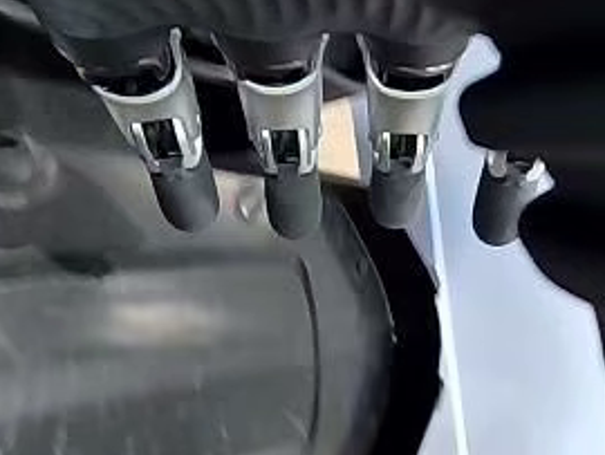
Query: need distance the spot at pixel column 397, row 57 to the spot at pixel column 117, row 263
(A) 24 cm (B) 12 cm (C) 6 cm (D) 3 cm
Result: (B)
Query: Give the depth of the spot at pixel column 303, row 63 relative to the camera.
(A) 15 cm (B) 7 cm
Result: (A)
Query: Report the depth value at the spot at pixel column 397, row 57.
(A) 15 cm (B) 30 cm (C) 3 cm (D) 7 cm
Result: (A)
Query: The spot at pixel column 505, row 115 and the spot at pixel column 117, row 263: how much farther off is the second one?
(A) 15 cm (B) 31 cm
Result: (A)
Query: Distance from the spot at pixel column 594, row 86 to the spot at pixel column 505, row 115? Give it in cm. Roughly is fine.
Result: 1 cm
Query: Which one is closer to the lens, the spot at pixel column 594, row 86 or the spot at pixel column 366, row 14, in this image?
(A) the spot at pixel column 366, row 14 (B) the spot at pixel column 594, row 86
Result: (B)
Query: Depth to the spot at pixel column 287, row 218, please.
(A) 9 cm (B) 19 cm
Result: (B)
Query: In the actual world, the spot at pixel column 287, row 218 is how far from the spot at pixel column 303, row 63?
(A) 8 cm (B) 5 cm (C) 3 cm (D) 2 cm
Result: (B)
